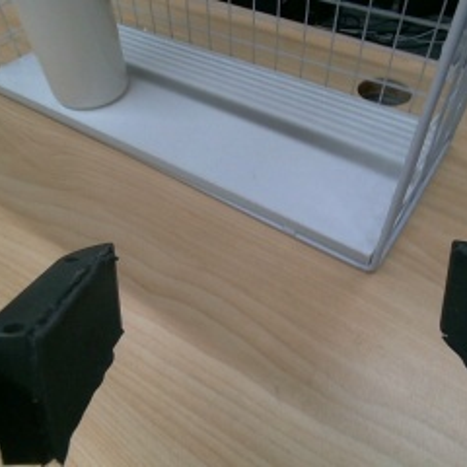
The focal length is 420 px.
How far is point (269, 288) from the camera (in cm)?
25.5
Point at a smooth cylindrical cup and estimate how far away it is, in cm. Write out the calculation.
Pixel: (71, 30)
Edges: (37, 59), (118, 36)
Apparent size = √((118 − 37)² + (59 − 36)²) = 84 px
Real size ≈ 6.5 cm
Depth = focal length × real size / apparent size = 420 × 6.5 / 84 = 32.5 cm
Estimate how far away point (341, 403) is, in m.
0.211
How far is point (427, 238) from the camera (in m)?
0.279
